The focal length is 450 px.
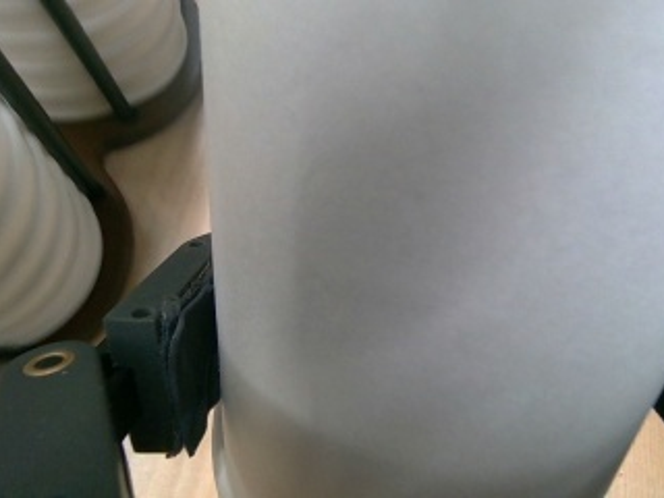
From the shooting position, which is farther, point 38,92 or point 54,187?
point 38,92

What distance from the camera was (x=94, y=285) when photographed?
0.178 metres

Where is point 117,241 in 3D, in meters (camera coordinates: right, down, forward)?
(-0.084, -0.003, 0.185)

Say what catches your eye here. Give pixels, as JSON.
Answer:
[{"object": "cup wall", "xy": [469, 227]}]

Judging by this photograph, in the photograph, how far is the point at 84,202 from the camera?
0.175 metres

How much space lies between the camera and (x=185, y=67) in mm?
211

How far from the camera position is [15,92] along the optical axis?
129 mm

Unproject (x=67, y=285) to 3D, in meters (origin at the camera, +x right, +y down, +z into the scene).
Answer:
(-0.090, 0.012, 0.161)

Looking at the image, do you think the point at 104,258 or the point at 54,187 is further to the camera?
the point at 104,258

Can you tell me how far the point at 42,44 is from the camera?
0.514ft

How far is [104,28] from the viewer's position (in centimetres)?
16.2

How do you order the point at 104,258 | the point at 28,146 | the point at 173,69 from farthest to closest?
the point at 173,69 → the point at 104,258 → the point at 28,146

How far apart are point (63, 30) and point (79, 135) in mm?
57

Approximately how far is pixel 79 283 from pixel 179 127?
0.085m

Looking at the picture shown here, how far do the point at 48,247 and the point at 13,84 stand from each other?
0.048 meters

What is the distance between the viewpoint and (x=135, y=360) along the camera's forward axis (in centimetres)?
6.5

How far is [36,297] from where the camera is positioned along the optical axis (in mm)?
149

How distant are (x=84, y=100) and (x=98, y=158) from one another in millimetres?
24
